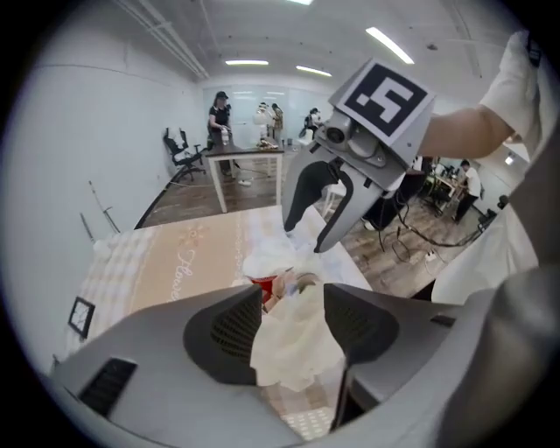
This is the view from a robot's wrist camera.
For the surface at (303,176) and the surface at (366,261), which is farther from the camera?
surface at (366,261)

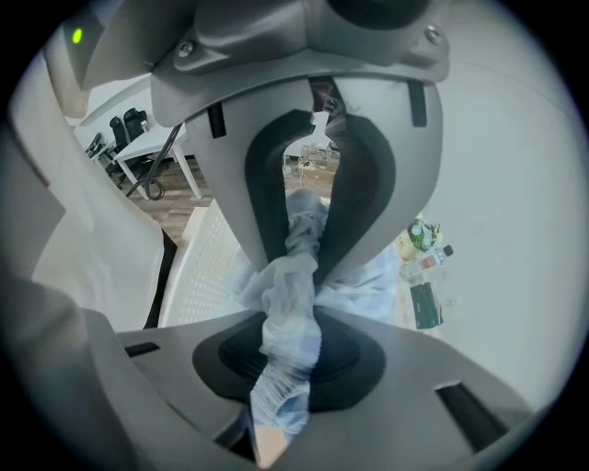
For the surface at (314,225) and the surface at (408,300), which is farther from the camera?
surface at (408,300)

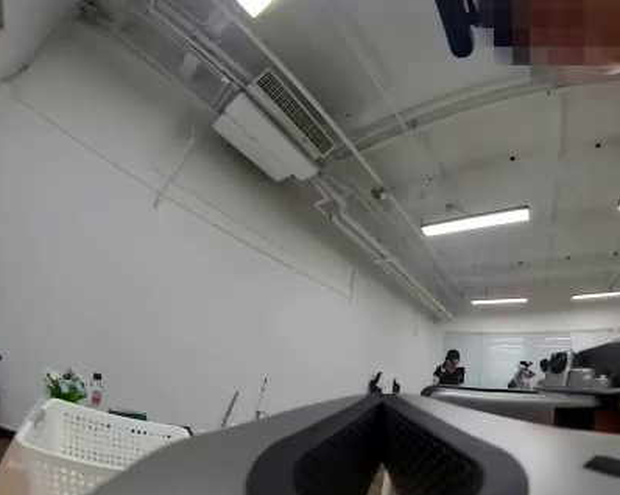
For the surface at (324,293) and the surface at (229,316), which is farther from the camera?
surface at (324,293)

